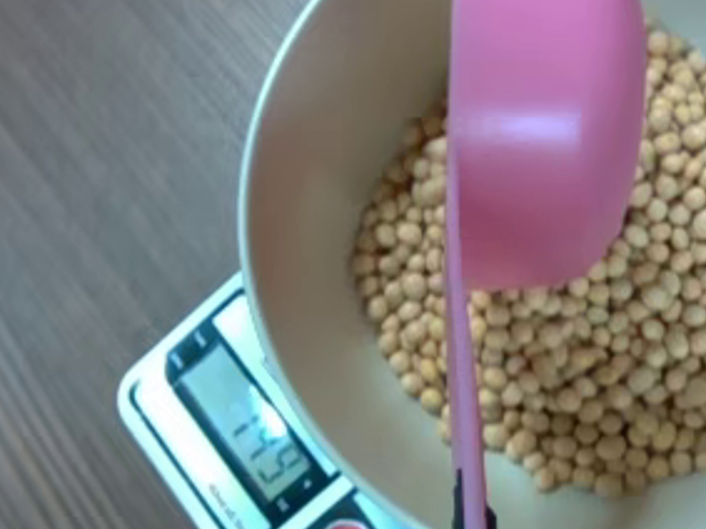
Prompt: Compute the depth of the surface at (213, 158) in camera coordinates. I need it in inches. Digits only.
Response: 12.3

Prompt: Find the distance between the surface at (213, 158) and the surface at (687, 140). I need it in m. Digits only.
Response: 0.172

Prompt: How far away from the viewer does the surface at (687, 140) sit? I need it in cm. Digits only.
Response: 21.0

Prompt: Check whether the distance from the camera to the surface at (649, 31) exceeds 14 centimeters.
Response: yep

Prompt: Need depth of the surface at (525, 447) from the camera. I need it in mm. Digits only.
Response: 207

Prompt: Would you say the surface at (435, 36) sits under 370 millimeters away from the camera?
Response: yep

